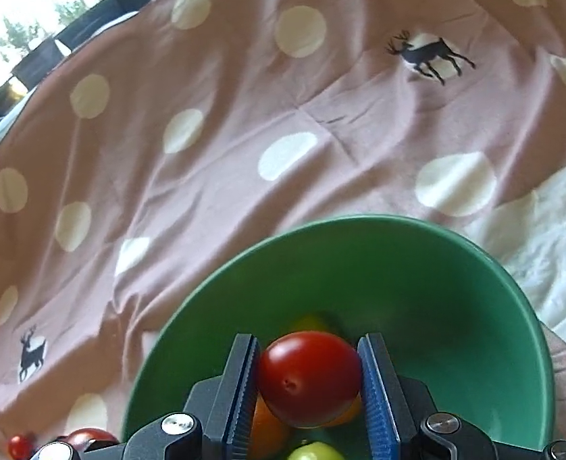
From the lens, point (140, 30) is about 552 mm away.
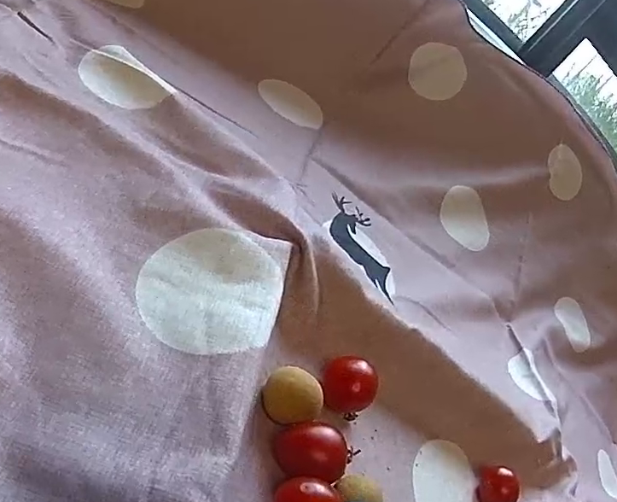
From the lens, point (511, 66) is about 558 mm away.
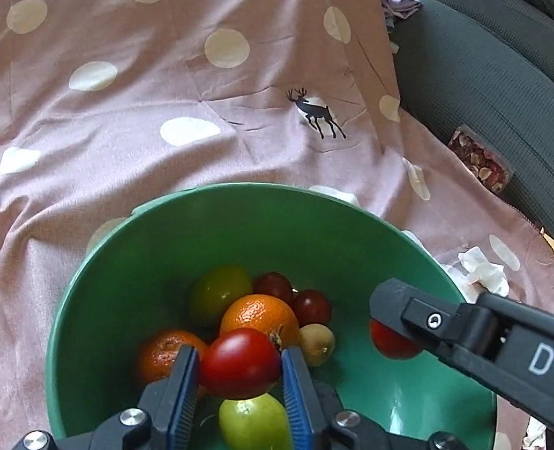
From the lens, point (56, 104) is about 314 mm away.
